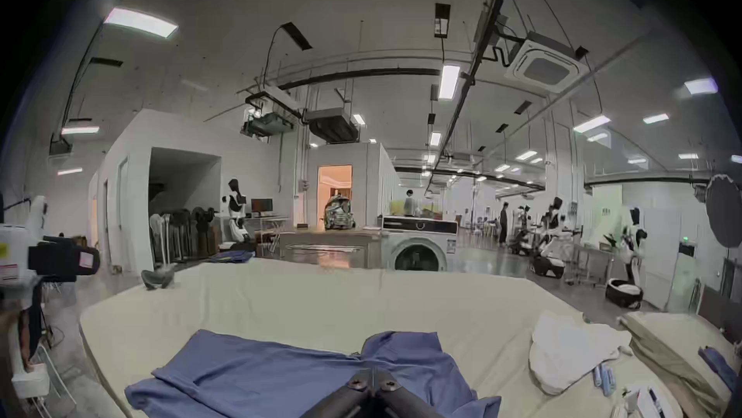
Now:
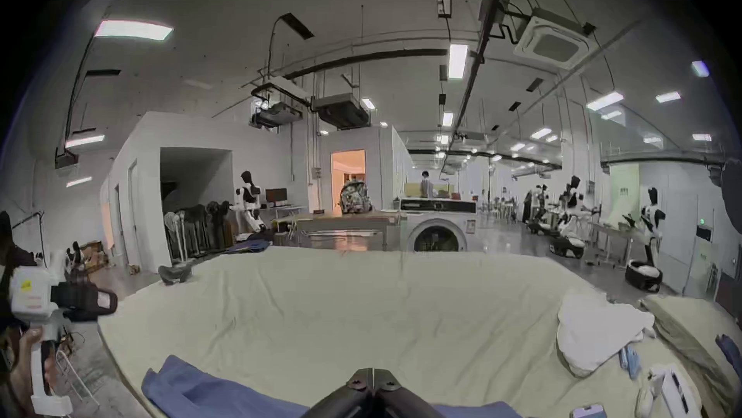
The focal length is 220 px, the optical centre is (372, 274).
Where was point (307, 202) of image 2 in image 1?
[292, 214]
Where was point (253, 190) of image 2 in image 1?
[240, 198]
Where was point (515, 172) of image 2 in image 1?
[499, 193]
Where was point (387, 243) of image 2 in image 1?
[368, 260]
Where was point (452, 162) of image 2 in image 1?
[438, 181]
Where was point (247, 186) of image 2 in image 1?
[233, 194]
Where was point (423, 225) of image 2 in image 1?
[404, 244]
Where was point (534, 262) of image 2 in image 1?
[511, 283]
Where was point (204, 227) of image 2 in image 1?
[188, 232]
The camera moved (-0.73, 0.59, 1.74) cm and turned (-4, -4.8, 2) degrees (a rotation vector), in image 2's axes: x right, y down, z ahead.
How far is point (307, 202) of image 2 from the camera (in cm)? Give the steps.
Same point in image 1: (292, 214)
Lens distortion: small
With the camera's turn undone = (292, 214) rotated by (4, 4.8, -2) degrees = (309, 202)
Parallax in x = 309 - 307 = 2 px, too small to triangulate
Estimated depth ≈ 607.7 cm
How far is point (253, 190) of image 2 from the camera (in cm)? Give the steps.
Same point in image 1: (240, 198)
Lens distortion: too large to triangulate
Estimated depth ≈ 354.5 cm
